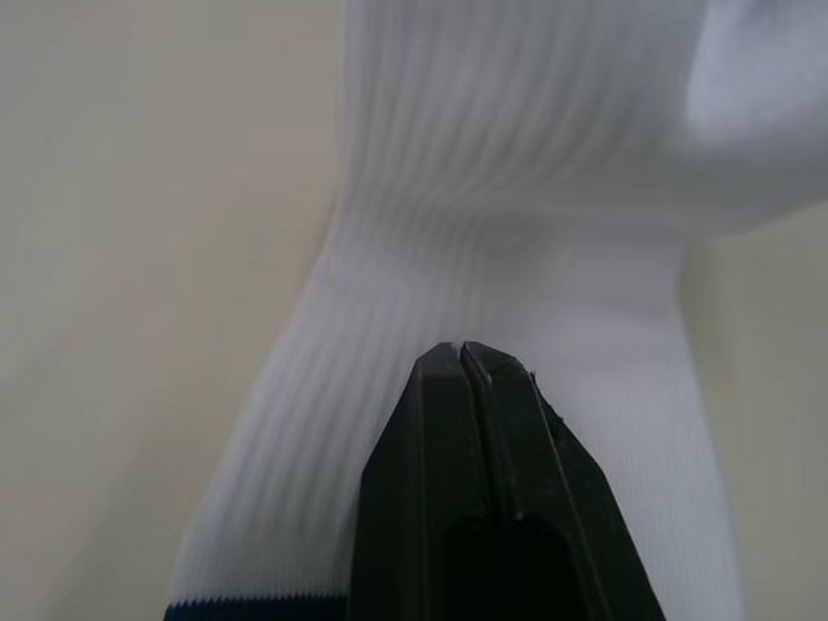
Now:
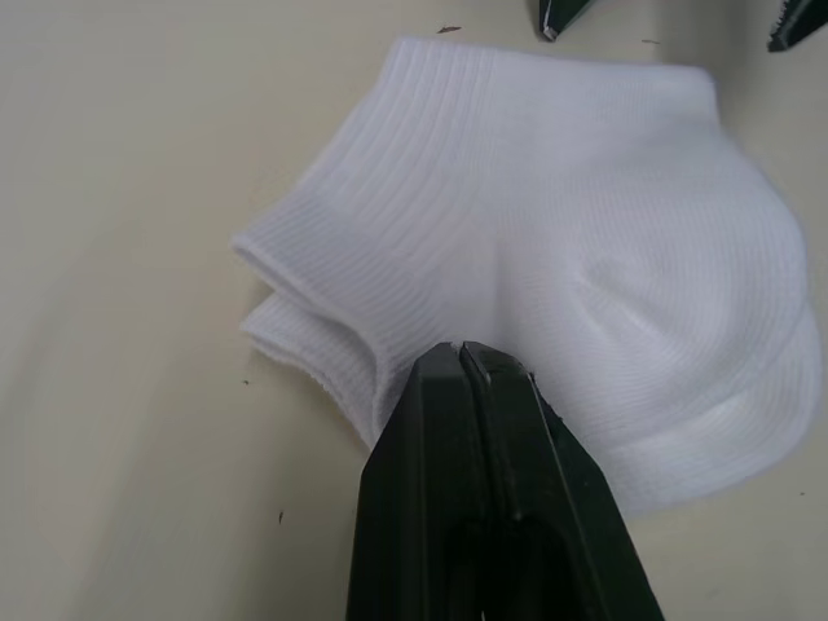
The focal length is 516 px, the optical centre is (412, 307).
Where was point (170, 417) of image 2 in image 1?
out of view
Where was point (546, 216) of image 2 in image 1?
hidden
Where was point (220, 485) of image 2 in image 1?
out of view
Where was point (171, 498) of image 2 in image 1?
out of view
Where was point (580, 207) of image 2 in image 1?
hidden
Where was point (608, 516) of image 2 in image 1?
on the gripper
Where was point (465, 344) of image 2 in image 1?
on the gripper
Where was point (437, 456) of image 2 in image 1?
on the gripper
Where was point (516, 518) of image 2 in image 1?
on the gripper
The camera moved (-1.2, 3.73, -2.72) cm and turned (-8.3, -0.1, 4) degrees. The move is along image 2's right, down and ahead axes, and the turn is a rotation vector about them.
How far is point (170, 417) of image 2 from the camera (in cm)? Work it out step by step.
Match in image 1: out of view, so can't triangulate
Depth by eye ≈ 11.0 cm
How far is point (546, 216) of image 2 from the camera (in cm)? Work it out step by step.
Match in image 1: hidden, so can't triangulate
Depth by eye ≈ 10.4 cm
